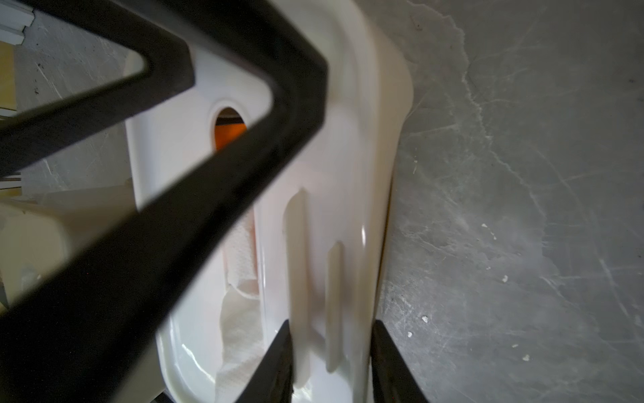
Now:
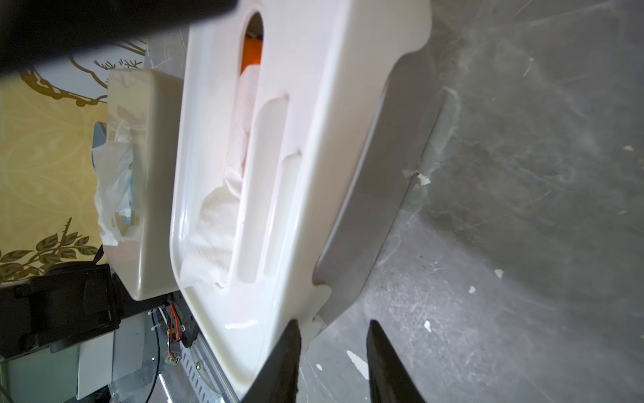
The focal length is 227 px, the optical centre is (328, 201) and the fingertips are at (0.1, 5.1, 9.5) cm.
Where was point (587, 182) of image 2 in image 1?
[466, 249]
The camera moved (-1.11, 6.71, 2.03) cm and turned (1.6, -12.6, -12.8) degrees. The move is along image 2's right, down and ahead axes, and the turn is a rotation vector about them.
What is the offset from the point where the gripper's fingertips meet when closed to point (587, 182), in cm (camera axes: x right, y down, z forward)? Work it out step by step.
Same point in image 1: (466, 249)
Lens distortion: small
With the camera's turn undone = (466, 249) rotated by (-1.6, 12.6, 12.8) degrees = (529, 306)
Disparity in y = 306 - 182 = 124 px
Pixels from centre = 306 - 201 = 105 px
Depth = (focal length * move down - pixels from centre * move ahead) / disparity = (227 * 6.71 - 105 * 2.03) / 124 = (1523.17 - 213.15) / 124 = 1310.02 / 124 = 10.6 cm
Right of the camera = (x - centre x) * depth / focal length = (587 - 328) * 10.6 / 227 = 12.1 cm
Down from the camera = (y - centre y) * depth / focal length = (182 - 201) * 10.6 / 227 = -0.9 cm
Offset = (right, down, depth) - fingertips = (12.1, -0.9, 10.6) - (0.1, 5.1, 9.5) = (12.0, -6.0, 1.1) cm
Would closing now pinch that exact spot? no
